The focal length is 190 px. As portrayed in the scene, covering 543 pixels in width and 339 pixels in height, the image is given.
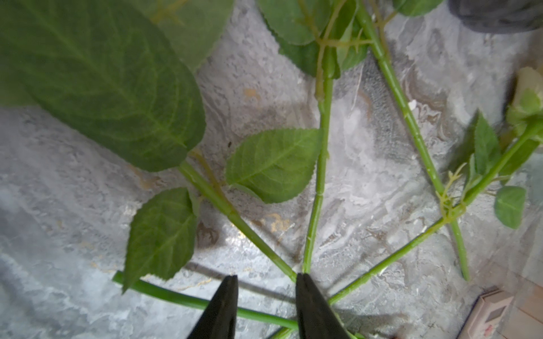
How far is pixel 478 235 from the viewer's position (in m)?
0.226

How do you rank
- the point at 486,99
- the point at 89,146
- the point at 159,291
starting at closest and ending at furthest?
the point at 89,146 < the point at 159,291 < the point at 486,99

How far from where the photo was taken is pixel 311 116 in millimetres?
105

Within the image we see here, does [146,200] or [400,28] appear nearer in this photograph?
[146,200]

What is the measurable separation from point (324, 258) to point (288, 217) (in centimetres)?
5.0

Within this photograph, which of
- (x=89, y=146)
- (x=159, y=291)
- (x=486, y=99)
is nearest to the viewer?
(x=89, y=146)

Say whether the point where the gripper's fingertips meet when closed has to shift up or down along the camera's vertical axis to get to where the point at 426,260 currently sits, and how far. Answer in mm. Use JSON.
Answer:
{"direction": "down", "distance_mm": 35}

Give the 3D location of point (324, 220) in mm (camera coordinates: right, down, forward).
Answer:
(39, 31, 130)

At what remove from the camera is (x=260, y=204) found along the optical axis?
109mm

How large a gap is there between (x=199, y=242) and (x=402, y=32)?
16.0cm

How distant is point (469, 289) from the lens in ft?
0.874

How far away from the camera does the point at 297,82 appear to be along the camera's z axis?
0.097m

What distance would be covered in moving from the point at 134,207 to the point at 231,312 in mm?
61

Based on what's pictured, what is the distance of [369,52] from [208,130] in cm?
9.8

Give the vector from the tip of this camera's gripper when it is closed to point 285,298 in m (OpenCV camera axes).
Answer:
(0.014, 0.035, 0.043)

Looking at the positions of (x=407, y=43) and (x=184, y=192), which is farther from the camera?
(x=407, y=43)

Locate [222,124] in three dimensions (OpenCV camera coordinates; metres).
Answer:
(-0.021, -0.021, 0.090)

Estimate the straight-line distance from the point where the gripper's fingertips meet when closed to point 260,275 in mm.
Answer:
31

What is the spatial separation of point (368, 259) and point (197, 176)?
15.4 cm

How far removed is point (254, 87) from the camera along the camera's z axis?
90 millimetres

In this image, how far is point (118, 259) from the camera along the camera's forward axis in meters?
0.090

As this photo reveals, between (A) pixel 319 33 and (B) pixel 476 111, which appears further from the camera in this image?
(B) pixel 476 111

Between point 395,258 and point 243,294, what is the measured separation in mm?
141

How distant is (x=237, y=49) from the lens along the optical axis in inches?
3.28

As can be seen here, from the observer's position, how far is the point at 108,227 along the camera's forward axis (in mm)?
85

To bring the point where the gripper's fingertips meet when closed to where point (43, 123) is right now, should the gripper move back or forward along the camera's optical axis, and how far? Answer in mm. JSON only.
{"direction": "back", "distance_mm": 27}

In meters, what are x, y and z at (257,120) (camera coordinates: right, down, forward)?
(-0.005, -0.024, 0.095)
